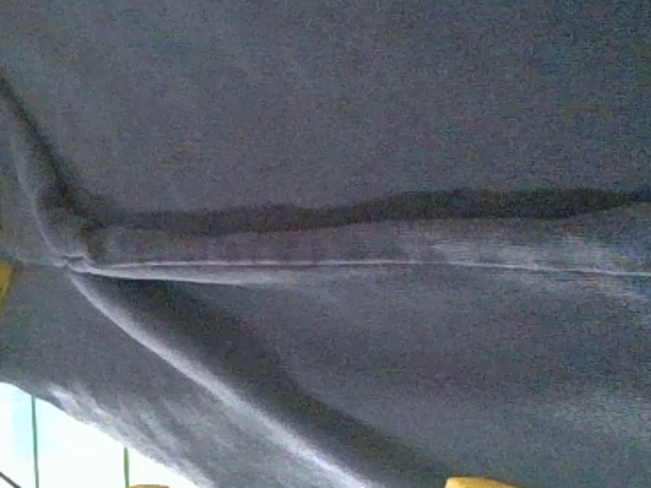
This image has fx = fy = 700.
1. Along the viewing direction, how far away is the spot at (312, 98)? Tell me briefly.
234 mm, roughly.
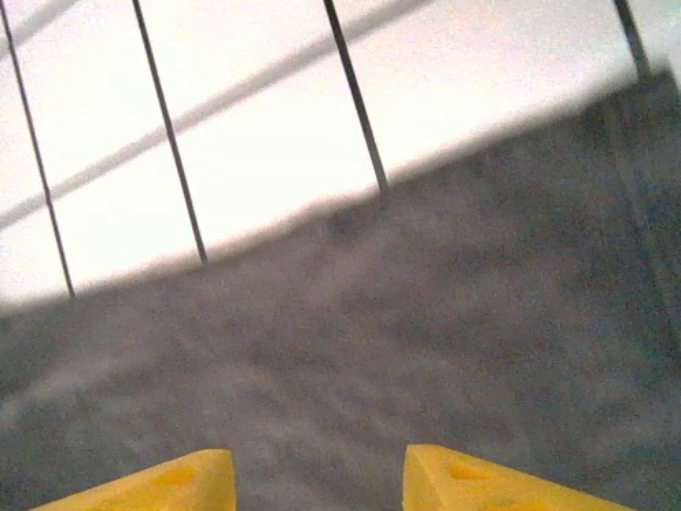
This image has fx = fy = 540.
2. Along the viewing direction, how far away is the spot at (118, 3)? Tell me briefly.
287 mm, roughly.
